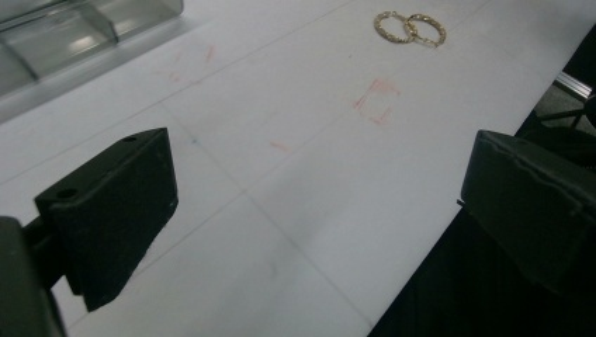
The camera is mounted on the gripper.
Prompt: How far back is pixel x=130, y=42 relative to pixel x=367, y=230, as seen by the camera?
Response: 4.7 centimetres

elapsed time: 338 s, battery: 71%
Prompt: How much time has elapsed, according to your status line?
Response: 338 seconds

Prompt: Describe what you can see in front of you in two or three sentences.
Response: A white surface marked with thin crossing lines and a few faint reddish smudges stretches out between my two black gripper fingers. A pair of gold-coloured hoops lies near the top, and part of a clear divided container shows in the upper left. Beyond the right edge of the surface it is mostly dark.

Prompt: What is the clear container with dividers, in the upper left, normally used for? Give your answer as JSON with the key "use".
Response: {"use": "holding and sorting small items"}

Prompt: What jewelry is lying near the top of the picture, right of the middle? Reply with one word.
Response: Earrings

